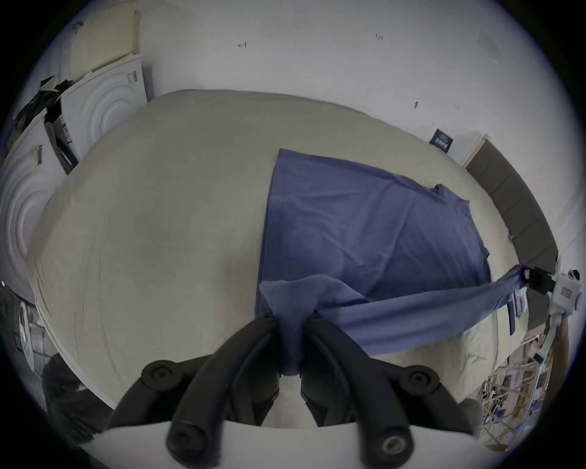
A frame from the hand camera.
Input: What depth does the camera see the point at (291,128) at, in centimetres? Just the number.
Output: 42.7
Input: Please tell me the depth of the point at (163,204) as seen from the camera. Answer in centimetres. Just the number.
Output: 23.3
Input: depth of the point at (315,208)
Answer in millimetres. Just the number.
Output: 268
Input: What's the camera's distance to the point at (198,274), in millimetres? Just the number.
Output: 192
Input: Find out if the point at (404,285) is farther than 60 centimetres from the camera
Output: No
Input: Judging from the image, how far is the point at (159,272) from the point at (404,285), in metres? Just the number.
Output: 0.352
